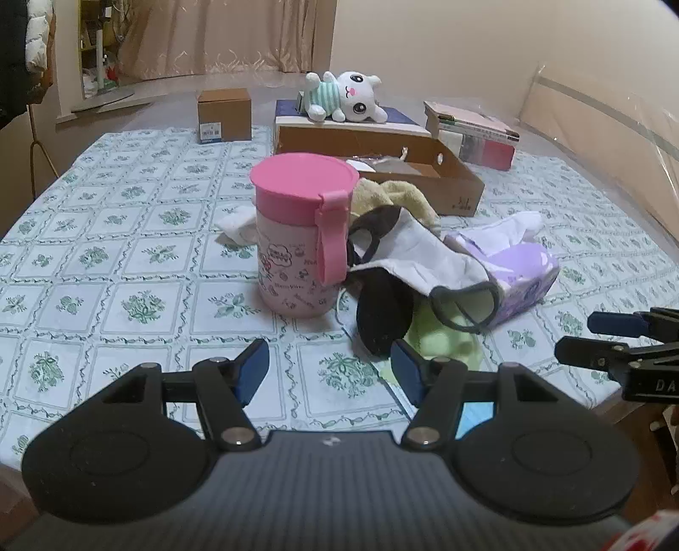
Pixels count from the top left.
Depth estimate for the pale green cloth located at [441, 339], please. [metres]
0.278
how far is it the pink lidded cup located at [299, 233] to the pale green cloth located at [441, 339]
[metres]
0.161
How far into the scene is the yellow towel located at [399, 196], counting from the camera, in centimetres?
36.6
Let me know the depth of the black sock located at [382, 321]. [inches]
10.5
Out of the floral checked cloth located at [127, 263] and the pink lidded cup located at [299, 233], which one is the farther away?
floral checked cloth
